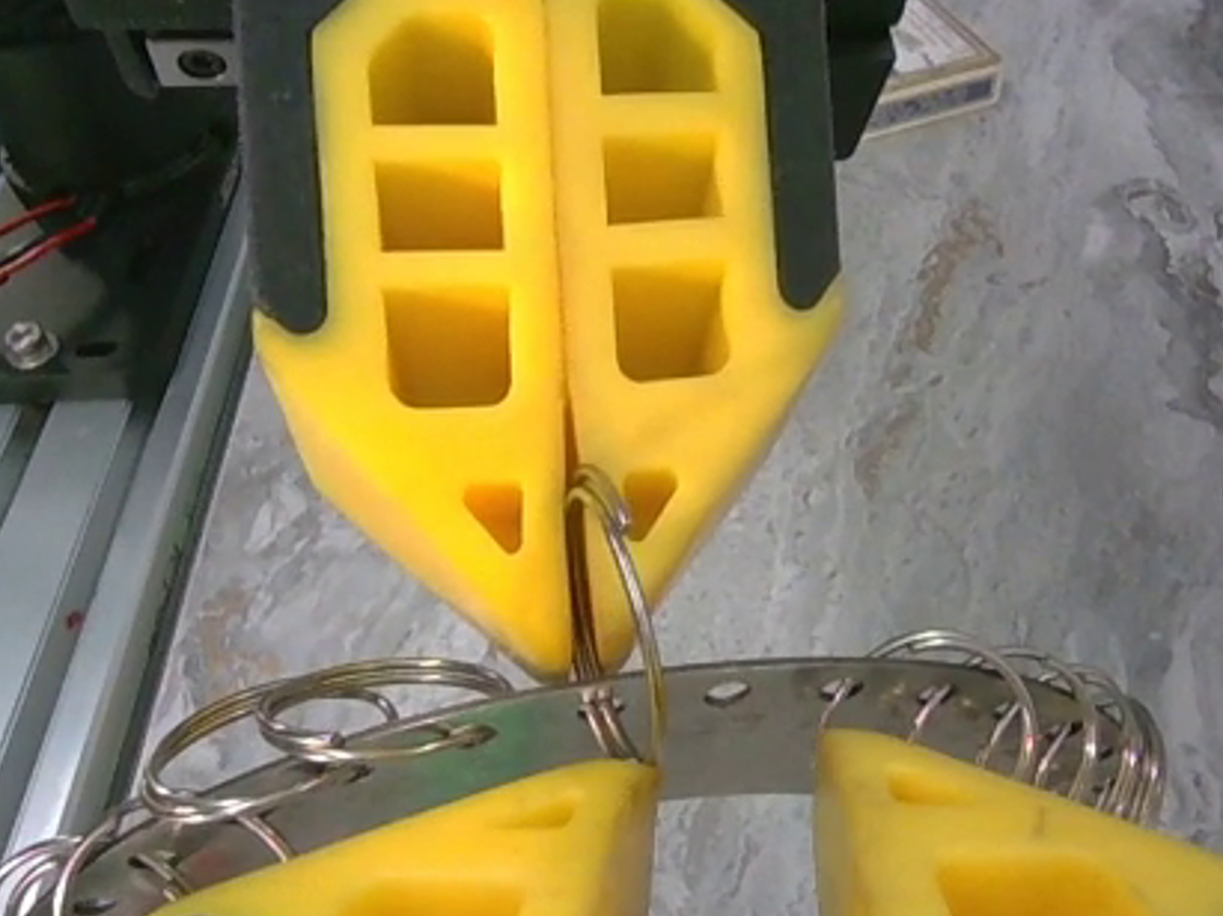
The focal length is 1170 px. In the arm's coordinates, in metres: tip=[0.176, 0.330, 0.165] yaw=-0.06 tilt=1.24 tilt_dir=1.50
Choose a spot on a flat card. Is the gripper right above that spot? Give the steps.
Flat card: at (950, 81)
Where the gripper would land: below the image
Error right in the image ~ 0.083 m
Error up in the image ~ 0.307 m
Image right, in the arm's axes = (cos(yaw), sin(yaw)) = (cos(-0.06), sin(-0.06)) = (0.998, -0.060)
Image up, in the arm's axes = (-sin(yaw), cos(yaw)) = (0.060, 0.998)
Move = error right * image right + error up * image up = 0.083 * (0.998, -0.060) + 0.307 * (0.060, 0.998) = (0.101, 0.301) m
Target = tip + move = (0.176, 0.330) + (0.101, 0.301) = (0.277, 0.631) m
Distance to move = sqrt(0.101**2 + 0.301**2) = 0.317 m
Lined up (within 0.02 m)? 0.317 >= 0.02, so no
